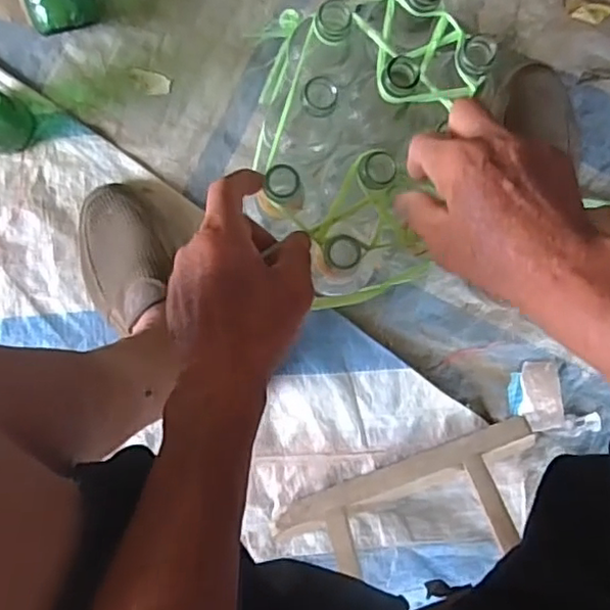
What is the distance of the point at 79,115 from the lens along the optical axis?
723 millimetres

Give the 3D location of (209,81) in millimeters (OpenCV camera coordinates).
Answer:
(-108, -258, 712)

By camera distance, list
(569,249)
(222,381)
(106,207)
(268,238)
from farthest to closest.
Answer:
(106,207) > (268,238) > (222,381) > (569,249)

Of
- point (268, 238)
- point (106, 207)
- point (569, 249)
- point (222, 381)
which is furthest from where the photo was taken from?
point (106, 207)

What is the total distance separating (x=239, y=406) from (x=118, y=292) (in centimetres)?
36.9

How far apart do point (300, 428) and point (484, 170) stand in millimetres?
446

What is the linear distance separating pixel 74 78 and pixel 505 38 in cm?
51.2

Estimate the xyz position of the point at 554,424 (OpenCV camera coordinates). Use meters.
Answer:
(0.291, 0.140, 0.700)

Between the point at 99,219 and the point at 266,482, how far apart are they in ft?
1.119

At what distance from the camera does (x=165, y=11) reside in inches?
28.44

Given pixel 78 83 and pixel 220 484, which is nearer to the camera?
pixel 220 484

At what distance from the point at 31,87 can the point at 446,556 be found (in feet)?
2.338

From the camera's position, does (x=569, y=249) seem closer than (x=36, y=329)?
Yes

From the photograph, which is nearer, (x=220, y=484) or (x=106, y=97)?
(x=220, y=484)

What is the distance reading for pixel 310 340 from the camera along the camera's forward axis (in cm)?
69.5

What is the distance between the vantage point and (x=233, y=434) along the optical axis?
0.324 meters

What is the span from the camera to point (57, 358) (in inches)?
16.37

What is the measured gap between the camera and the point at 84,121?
28.42 inches

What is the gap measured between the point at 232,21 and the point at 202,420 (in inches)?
21.77

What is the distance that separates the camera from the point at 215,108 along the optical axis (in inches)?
27.94

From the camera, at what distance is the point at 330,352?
69.2 cm

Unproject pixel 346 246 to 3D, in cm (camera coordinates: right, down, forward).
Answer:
(3.0, -4.1, 43.1)

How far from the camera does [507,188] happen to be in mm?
321
